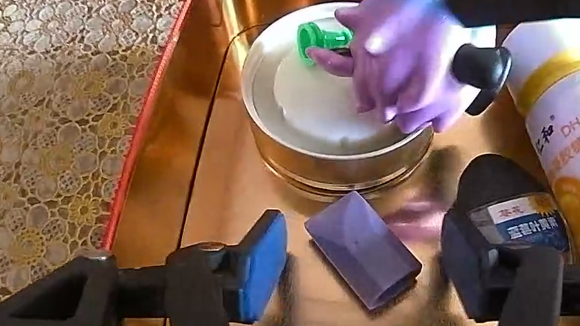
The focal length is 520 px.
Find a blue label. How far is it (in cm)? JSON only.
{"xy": [509, 211], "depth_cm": 15.6}
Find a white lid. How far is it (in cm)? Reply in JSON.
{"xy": [316, 115], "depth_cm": 18.0}
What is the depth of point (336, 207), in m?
0.17
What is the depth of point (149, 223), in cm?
14.6
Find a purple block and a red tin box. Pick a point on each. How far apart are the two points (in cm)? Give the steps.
Purple block: pixel (364, 253), depth ~ 15.8 cm
Red tin box: pixel (143, 163), depth ~ 14.3 cm
Gap in the image plane ~ 7.2 cm
Depth gap = 15.8 - 14.3 = 1.5 cm
Straight-line distance = sqrt(gap in the image plane**2 + depth gap**2) = sqrt(7.2**2 + 1.5**2) = 7.4 cm
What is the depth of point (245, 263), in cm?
10.2
